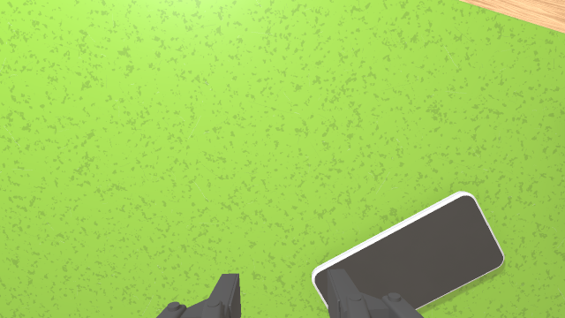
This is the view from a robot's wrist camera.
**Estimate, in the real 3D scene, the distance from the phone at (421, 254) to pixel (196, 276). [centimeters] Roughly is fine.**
Estimated: 19 centimeters.

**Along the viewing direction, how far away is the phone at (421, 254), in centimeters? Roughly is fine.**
Somewhere near 28 centimeters.

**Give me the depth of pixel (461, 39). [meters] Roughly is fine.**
Depth: 0.26 meters.

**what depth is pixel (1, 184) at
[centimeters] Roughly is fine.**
Looks like 28 centimeters.

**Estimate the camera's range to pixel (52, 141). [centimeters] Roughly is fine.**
Pixel (52, 141) sits about 28 centimeters away.

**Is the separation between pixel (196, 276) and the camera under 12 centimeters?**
nope

